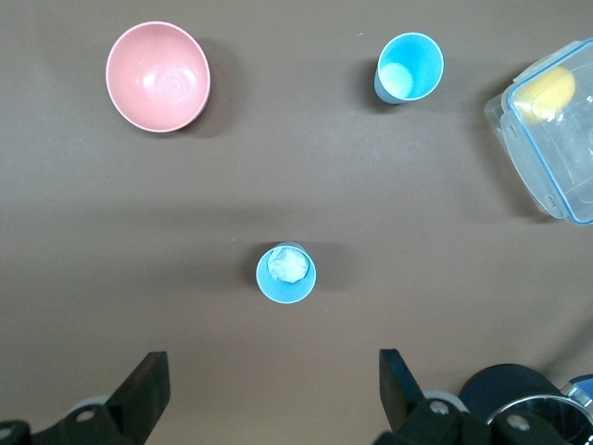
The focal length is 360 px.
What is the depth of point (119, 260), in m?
0.548
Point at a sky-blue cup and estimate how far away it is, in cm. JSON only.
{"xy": [410, 65], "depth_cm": 47.6}
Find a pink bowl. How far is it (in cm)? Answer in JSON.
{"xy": [157, 71], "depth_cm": 48.9}
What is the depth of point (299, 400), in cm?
57.4
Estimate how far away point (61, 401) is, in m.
0.588
